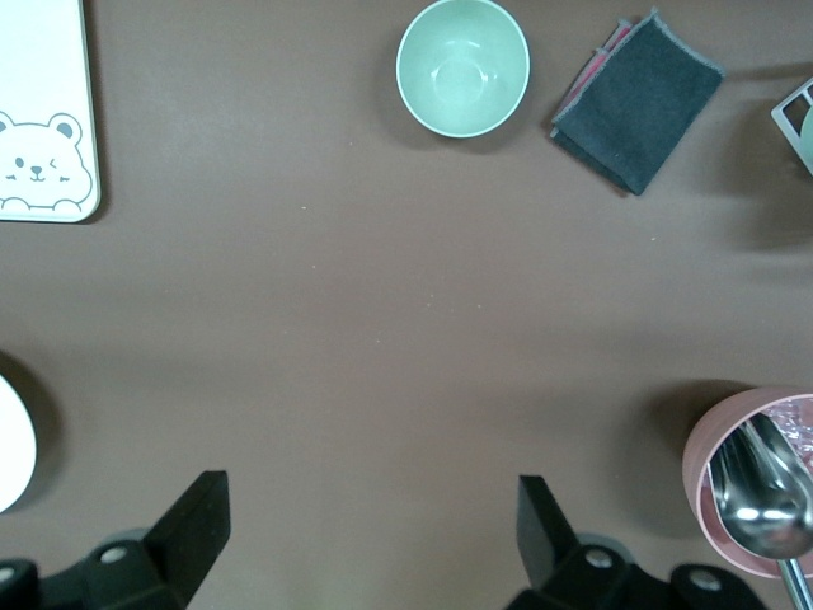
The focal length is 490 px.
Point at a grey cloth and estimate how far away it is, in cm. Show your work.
Position in the image: (628, 117)
Edges: (590, 165), (682, 42)
Size in pixels = sqrt((682 - 590)^2 + (165 - 42)^2) = 154 px
Physical size ≈ 14.3 cm
Depth = focal length * physical size / size in pixels = 490 * 14.3 / 154 = 45.5 cm
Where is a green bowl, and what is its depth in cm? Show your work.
Position in the image: (464, 60)
Edges: (396, 68), (529, 68)
Size in pixels = 529 - 396 = 133 px
Physical size ≈ 12.4 cm
Depth = focal length * physical size / size in pixels = 490 * 12.4 / 133 = 45.7 cm
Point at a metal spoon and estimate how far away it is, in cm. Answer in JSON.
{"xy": [760, 479], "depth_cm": 50.0}
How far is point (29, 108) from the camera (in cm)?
51.1
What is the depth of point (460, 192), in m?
0.516
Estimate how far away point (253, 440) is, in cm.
57.8
